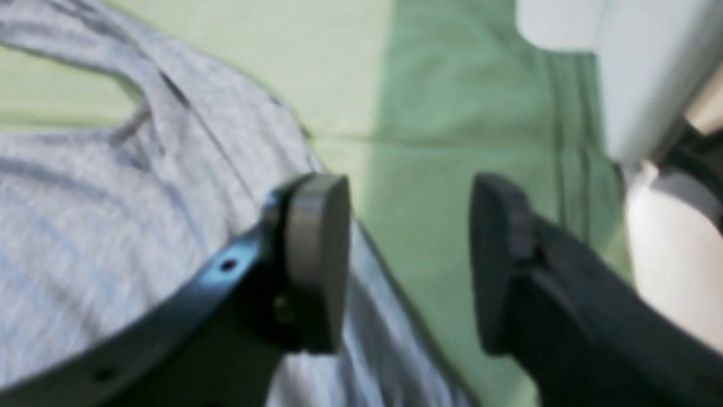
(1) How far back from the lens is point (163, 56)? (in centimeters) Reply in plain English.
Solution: From the viewpoint of this photo, point (163, 56) is 37.9 centimeters away.
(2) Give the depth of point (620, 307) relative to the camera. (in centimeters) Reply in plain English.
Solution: Looking through the camera, point (620, 307) is about 6.3 centimeters away.
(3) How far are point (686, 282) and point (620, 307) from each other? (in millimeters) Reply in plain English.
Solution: The distance from point (686, 282) to point (620, 307) is 248 millimeters.
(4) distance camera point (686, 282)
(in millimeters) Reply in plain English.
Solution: Point (686, 282) lies at roughly 247 millimeters from the camera.
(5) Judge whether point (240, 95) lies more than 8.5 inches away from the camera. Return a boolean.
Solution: true
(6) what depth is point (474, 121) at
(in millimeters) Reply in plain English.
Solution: Measured from the camera, point (474, 121) is 314 millimeters away.
